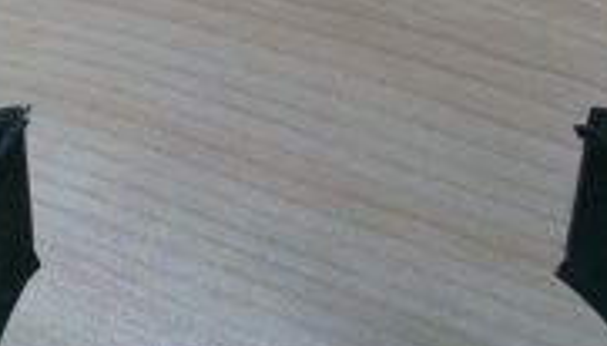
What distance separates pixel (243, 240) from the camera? Maybe 15.2 centimeters.
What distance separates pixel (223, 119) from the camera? Maybe 16.6 centimeters.
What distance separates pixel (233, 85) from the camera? Maybe 17.0 centimeters.
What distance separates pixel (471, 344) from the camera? Maybe 14.4 centimeters.
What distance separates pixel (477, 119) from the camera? Maybe 16.9 centimeters.
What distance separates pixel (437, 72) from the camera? Maybe 17.4 centimeters.
